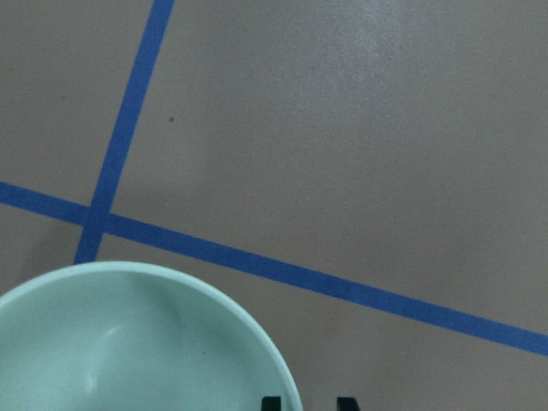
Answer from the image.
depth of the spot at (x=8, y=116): 191 millimeters
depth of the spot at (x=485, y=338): 198 millimeters
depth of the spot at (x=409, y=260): 197 millimeters
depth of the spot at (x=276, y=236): 195 millimeters
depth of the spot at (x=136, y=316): 181 millimeters
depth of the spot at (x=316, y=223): 195 millimeters
